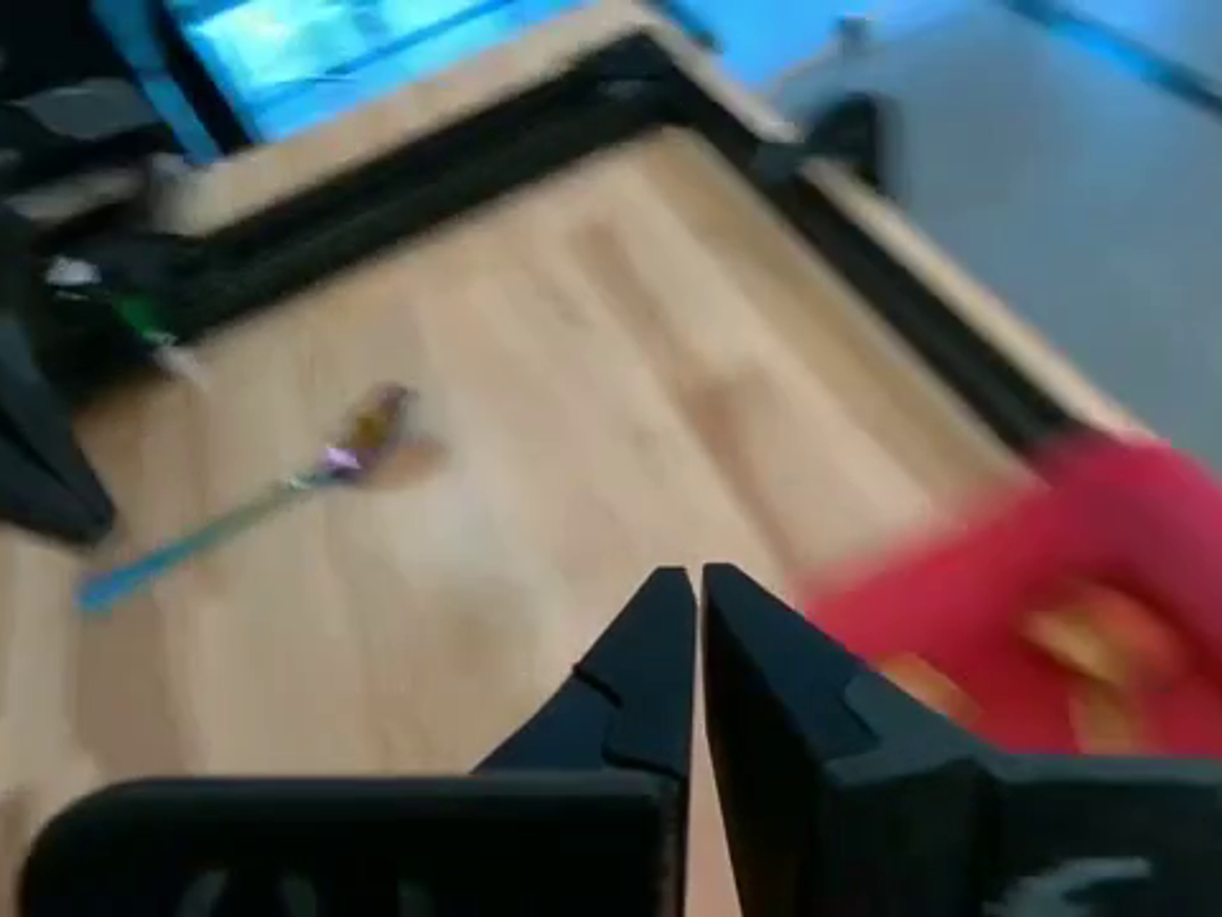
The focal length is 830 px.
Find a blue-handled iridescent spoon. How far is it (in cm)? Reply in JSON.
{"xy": [372, 434], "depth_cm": 37.4}
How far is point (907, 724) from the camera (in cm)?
6.4
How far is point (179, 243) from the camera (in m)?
0.48
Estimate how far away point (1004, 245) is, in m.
1.52
